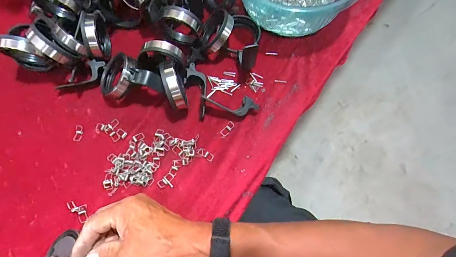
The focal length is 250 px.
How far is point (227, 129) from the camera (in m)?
0.39
